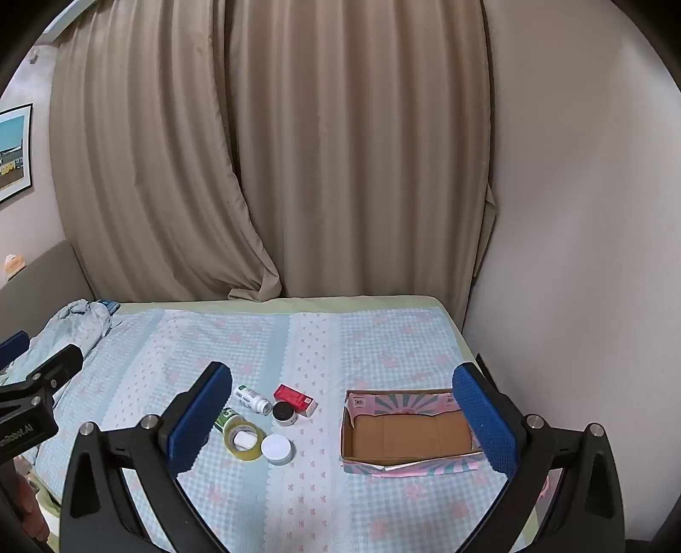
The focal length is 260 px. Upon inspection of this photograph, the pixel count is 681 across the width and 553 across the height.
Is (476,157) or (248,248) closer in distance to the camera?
(476,157)

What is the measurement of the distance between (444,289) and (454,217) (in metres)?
0.32

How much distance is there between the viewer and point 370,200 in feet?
3.04

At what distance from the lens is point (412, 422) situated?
22.01 inches

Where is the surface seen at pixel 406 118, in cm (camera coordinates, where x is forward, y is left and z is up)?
(74.1, -22.4, 59.5)

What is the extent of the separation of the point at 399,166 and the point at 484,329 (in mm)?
716

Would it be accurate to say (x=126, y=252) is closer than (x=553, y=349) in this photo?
No

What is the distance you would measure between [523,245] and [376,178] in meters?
0.56

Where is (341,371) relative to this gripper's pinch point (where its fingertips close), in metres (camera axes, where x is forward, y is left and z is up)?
(0.591, 0.000, -0.199)

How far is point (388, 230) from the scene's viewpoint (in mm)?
986

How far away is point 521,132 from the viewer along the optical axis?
0.55 meters

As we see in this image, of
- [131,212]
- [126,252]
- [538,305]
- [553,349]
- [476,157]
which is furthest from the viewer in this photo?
[126,252]

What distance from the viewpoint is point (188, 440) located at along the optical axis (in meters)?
0.06

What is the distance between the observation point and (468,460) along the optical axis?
1.304 ft

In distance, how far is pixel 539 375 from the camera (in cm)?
58.7

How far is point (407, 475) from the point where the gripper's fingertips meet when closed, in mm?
489

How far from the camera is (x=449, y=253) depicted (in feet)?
3.25

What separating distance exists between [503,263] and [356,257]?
56.5 centimetres

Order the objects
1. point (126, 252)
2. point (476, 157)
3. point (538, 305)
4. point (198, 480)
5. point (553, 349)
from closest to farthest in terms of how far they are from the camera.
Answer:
point (198, 480), point (553, 349), point (538, 305), point (476, 157), point (126, 252)

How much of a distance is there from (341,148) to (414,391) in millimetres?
776

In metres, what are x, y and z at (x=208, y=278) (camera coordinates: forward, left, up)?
(1.070, 0.603, 0.051)

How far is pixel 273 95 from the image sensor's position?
28.19 inches

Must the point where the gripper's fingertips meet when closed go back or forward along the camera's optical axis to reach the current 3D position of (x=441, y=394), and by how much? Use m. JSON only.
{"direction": "forward", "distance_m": 0.398}

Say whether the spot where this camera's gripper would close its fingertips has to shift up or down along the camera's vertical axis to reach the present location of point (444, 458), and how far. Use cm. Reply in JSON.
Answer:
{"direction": "down", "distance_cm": 28.1}

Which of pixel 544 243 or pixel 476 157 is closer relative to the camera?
pixel 544 243

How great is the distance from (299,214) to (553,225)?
842 mm

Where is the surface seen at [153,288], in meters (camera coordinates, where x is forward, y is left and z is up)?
(1.045, 0.934, 0.005)
